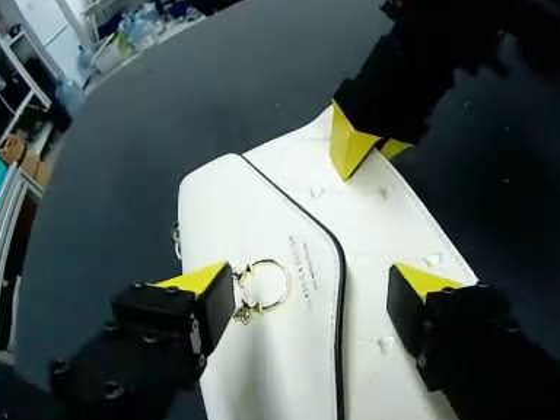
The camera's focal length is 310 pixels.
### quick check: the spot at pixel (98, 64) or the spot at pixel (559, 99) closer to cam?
spot at pixel (559, 99)

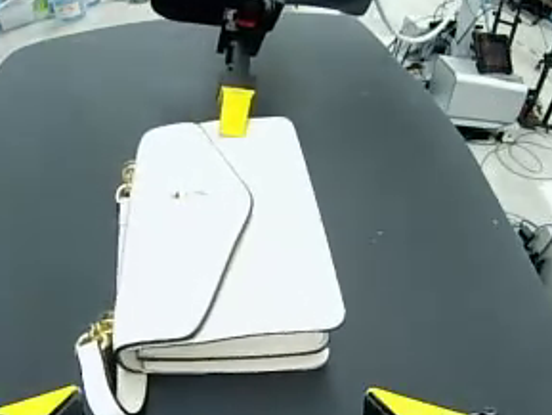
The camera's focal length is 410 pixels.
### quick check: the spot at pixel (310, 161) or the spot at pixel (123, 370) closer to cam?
spot at pixel (123, 370)

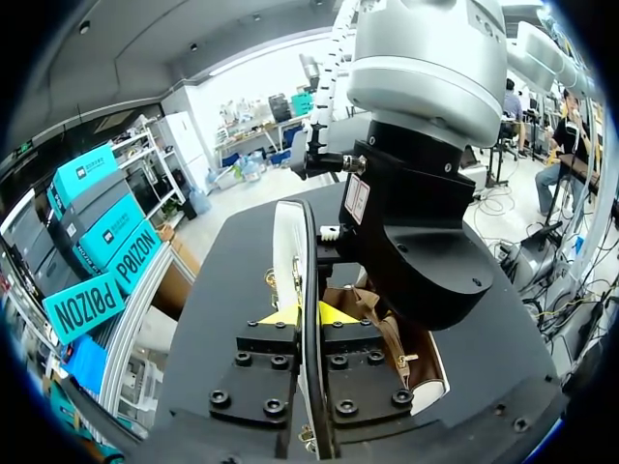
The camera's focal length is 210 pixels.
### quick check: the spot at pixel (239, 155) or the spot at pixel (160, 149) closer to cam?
spot at pixel (160, 149)

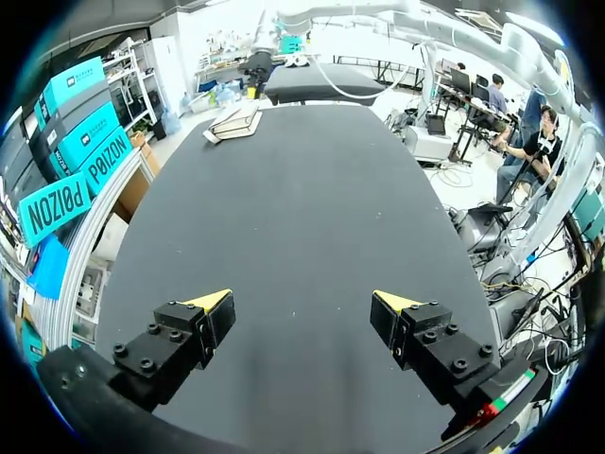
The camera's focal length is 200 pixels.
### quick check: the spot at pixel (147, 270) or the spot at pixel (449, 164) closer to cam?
spot at pixel (147, 270)

